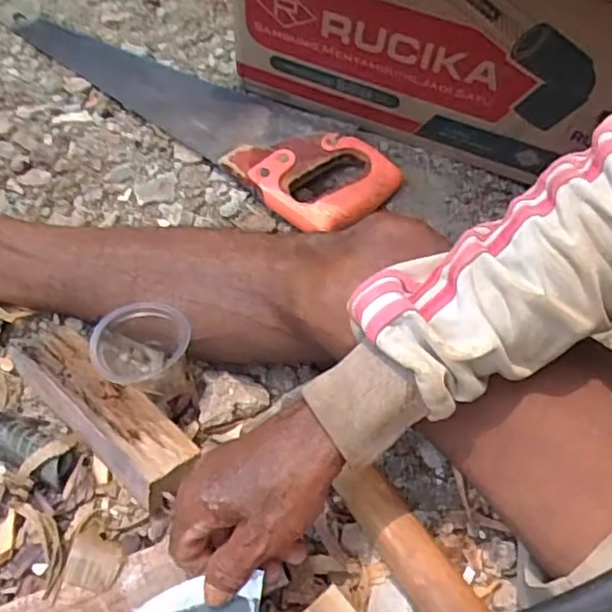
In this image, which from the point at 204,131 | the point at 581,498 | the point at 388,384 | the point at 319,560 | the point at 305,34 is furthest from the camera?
the point at 204,131

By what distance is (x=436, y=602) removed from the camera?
0.427 m

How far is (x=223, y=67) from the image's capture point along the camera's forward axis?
698 millimetres

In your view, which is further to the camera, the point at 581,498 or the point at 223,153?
the point at 223,153

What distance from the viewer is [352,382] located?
1.122 feet

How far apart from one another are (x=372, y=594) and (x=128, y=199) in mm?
409

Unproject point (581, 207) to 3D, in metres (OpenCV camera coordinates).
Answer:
(0.149, -0.054, 0.341)

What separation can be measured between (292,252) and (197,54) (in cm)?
36.0

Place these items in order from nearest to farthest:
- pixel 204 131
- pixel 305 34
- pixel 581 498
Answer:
pixel 581 498 < pixel 305 34 < pixel 204 131

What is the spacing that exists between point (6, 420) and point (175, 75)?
39.6 cm

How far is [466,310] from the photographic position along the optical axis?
1.116 feet

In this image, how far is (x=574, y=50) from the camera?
516 mm

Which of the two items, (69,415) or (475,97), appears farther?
(475,97)

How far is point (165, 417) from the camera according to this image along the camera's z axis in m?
0.474

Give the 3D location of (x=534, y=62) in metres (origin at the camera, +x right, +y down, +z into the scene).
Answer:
(0.196, -0.209, 0.539)

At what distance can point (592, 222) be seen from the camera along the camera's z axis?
1.104 feet

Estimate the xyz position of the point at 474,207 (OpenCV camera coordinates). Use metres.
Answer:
(0.174, -0.102, 0.652)

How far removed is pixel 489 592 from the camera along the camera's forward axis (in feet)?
1.520

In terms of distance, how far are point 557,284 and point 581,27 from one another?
10.69 inches

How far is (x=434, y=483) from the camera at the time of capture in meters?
0.517

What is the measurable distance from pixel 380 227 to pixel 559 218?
5.09 inches

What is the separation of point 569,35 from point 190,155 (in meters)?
0.361

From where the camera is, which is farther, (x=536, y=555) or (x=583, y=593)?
(x=536, y=555)
